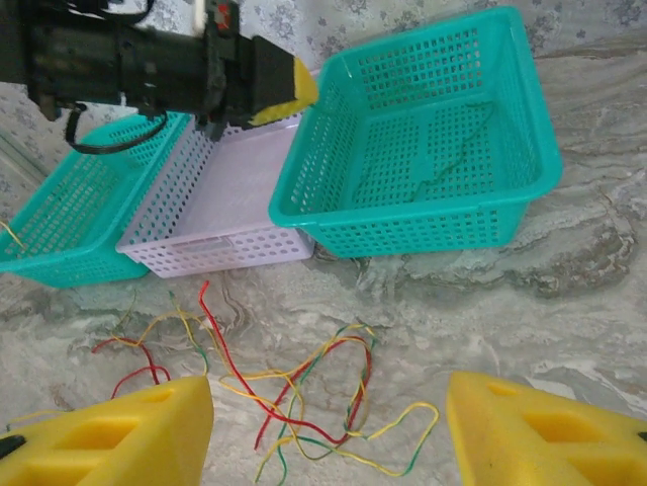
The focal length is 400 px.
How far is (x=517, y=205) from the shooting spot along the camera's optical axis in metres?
0.32

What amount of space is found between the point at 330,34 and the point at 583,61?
360 millimetres

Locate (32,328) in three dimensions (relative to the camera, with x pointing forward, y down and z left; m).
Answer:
(0.595, 0.130, 0.445)

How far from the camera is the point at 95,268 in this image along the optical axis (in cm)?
54.5

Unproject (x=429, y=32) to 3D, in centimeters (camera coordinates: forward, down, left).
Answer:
(53.1, -28.5, -14.1)

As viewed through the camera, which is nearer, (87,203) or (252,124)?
(252,124)

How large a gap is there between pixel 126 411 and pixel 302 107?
30.2cm

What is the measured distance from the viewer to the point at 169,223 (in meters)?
0.59

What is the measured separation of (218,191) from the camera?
0.65 metres

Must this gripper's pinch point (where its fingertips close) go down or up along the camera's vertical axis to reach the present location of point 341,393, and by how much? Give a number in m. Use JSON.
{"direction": "down", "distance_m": 0.101}

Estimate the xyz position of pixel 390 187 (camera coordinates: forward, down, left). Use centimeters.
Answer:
(50.8, -7.1, -8.4)

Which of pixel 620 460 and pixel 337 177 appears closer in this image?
pixel 620 460

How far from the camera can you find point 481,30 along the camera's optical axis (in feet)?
1.68

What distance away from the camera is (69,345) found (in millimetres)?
538

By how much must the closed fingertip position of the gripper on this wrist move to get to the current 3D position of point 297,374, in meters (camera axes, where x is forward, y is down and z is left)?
(0.293, 0.092, 0.028)

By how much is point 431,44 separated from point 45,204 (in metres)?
0.66

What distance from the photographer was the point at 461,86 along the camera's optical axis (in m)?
0.57

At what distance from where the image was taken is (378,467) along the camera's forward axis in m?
0.31

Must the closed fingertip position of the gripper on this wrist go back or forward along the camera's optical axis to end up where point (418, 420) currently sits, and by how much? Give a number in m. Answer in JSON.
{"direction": "forward", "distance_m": 0.228}

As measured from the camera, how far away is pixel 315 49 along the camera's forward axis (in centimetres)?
61.6

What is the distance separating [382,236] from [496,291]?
119mm

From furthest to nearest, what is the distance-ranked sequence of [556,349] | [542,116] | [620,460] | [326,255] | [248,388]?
[326,255] > [248,388] > [542,116] > [556,349] > [620,460]

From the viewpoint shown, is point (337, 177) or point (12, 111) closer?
point (337, 177)

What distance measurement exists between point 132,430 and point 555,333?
346mm

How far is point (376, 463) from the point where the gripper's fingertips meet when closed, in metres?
0.26

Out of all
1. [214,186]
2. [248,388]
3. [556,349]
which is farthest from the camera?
[214,186]

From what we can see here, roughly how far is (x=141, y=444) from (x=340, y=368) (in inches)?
12.89
